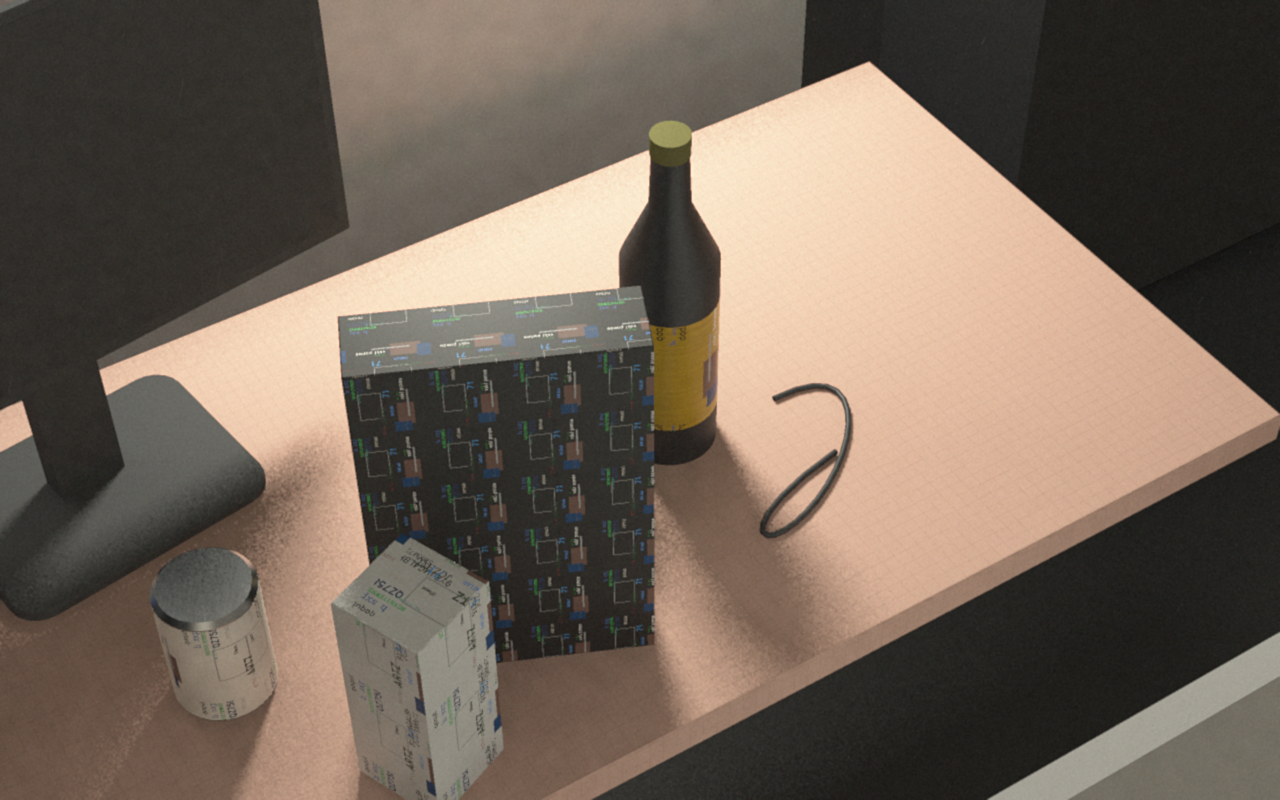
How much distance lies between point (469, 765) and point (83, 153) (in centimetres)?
49.4

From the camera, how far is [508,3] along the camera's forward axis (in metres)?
1.909

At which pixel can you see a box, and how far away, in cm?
[420, 672], 132.6 cm

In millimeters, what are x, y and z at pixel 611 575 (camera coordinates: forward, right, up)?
(1485, -20, -123)

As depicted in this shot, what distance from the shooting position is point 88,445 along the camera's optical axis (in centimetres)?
162.3

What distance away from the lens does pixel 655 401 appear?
1.623 meters

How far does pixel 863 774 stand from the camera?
2404 mm

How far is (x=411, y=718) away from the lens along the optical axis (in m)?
1.374

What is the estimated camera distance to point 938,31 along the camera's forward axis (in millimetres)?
2660

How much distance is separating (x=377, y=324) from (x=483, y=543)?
18.4 cm

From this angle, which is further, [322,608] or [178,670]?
[322,608]

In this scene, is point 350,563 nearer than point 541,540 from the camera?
No

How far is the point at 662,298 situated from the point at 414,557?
29.8cm

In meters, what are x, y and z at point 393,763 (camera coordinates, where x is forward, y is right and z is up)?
(1.433, -0.166, -0.245)

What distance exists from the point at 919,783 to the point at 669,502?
2.881 ft

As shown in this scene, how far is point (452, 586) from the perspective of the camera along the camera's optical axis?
4.429ft

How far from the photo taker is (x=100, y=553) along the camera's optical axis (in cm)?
160.0

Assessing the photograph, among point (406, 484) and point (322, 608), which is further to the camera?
point (322, 608)
